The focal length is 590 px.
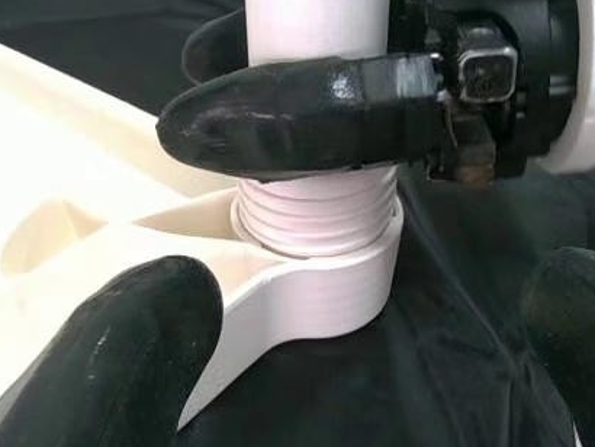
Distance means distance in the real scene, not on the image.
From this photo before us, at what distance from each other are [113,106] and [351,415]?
16.6 cm

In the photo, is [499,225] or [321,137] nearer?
[321,137]

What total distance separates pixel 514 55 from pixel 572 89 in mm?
19

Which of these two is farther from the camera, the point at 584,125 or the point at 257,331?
the point at 257,331

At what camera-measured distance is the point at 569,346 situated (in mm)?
82

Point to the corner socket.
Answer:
[318,285]

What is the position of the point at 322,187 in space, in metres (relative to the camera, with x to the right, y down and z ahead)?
(0.007, -0.010, 0.167)

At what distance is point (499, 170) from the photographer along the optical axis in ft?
0.51

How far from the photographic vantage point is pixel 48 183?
0.25 metres

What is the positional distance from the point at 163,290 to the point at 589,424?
6.3cm

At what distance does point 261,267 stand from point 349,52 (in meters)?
0.07

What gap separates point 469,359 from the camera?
0.611 ft

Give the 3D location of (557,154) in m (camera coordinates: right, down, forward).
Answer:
(0.066, -0.018, 0.145)

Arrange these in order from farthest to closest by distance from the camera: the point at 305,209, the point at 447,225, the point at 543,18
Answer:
the point at 447,225
the point at 305,209
the point at 543,18

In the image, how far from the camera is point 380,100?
13.1 cm

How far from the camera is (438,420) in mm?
169

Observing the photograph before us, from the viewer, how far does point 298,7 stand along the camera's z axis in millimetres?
144

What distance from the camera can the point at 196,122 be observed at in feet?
0.46
